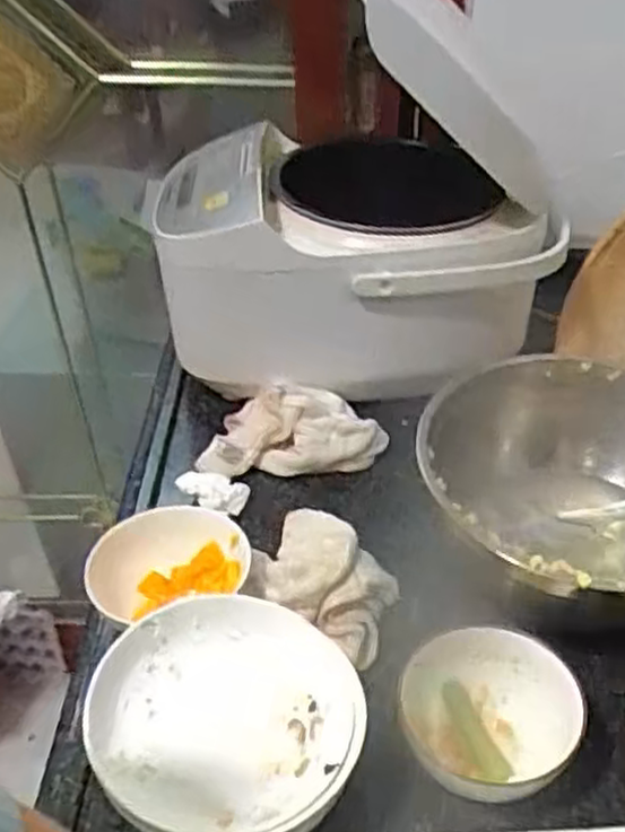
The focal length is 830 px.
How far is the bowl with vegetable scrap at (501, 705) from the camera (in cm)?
53.7
